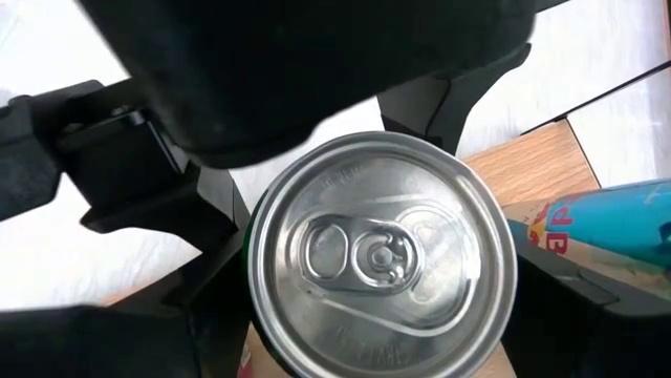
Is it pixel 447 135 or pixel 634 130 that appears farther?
pixel 634 130

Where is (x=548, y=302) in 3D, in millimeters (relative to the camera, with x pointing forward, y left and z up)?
(69, -44, -23)

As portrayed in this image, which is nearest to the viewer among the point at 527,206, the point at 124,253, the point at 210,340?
the point at 210,340

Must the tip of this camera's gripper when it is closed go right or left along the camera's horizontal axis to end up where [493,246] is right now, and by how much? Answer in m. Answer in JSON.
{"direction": "right", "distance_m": 0.026}

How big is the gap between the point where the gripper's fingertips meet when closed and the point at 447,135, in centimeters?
4.9

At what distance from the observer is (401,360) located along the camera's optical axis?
7.2 cm

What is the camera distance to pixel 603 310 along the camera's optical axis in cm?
5.7

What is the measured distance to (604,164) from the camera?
0.280m

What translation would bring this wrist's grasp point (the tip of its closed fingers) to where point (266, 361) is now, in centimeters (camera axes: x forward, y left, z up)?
(9.6, 5.2, -8.6)

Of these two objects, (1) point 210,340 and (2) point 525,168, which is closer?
(1) point 210,340

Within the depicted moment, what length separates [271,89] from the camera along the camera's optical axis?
0.038m

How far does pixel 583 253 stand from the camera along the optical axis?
129 mm

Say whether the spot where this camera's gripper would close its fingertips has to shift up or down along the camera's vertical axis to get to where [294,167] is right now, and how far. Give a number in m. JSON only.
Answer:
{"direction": "up", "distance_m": 0.024}

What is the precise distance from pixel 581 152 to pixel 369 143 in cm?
22.0

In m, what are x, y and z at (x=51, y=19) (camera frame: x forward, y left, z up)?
(0.279, 0.235, 0.140)

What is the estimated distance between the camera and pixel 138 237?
25.7 cm

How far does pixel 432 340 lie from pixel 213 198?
6.3 cm

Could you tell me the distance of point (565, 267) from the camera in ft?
0.240

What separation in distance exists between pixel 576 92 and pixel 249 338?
12.69 inches

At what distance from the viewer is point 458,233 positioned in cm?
8.1

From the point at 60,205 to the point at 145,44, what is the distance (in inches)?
11.62

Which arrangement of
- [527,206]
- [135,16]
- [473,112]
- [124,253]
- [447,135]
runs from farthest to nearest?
[473,112] → [124,253] → [527,206] → [447,135] → [135,16]

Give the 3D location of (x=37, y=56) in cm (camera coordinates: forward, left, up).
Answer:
(27.4, 24.3, 10.8)

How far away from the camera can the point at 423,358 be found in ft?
0.236

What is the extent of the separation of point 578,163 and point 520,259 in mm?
199

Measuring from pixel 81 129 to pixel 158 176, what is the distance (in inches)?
0.73

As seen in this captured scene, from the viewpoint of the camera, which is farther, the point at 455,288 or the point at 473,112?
the point at 473,112
